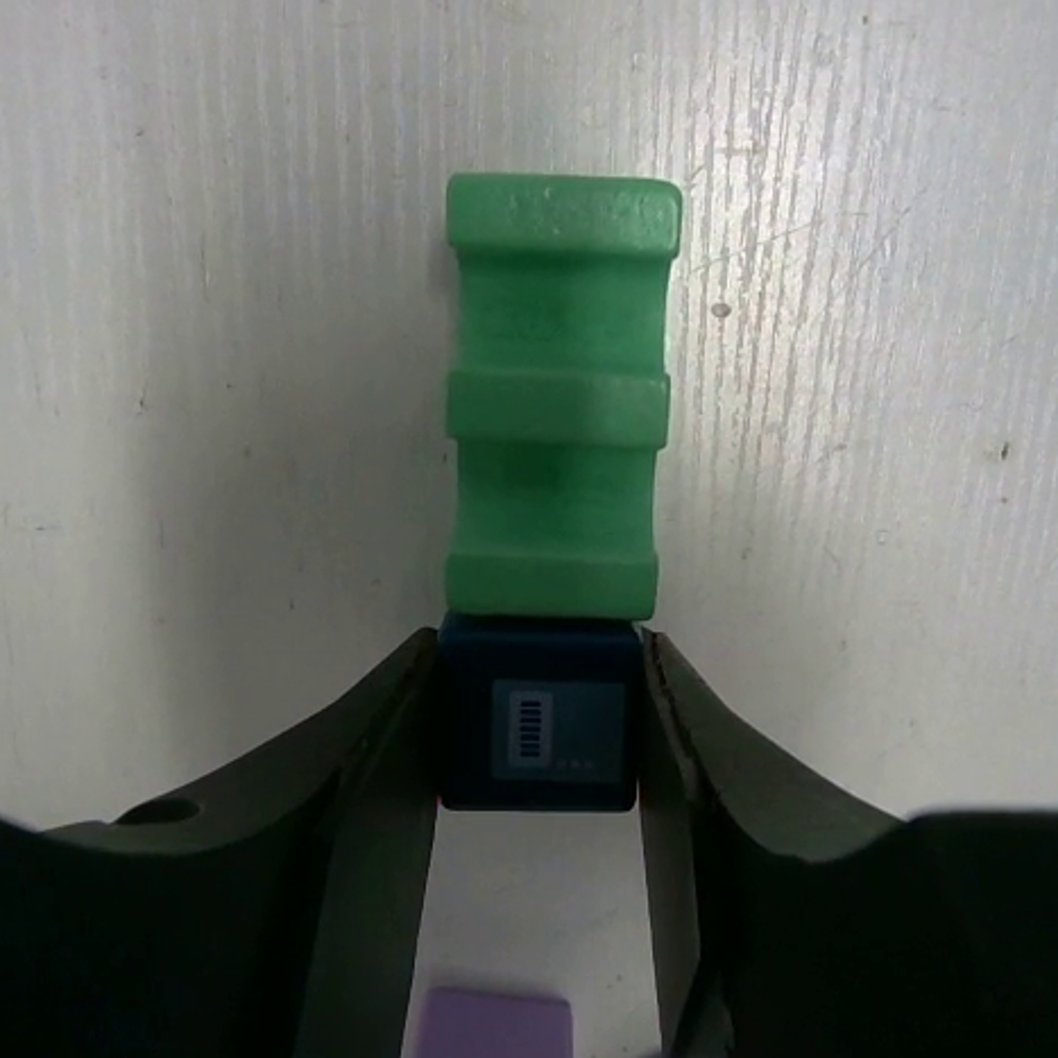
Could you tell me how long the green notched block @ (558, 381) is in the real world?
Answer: ~5.8 centimeters.
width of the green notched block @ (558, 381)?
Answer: ~2.9 centimeters.
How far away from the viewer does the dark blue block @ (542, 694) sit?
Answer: ~12.6 centimeters.
